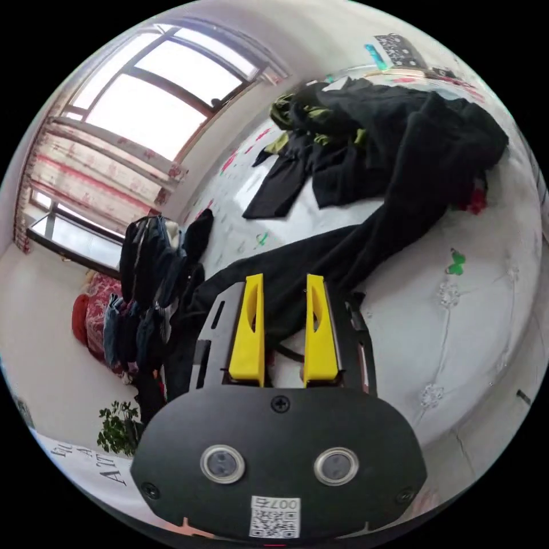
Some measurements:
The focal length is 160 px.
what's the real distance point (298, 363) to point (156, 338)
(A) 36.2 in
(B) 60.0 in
(A)
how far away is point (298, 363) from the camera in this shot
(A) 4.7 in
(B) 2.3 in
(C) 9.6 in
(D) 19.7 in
(C)
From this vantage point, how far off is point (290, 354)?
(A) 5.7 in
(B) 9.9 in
(B)
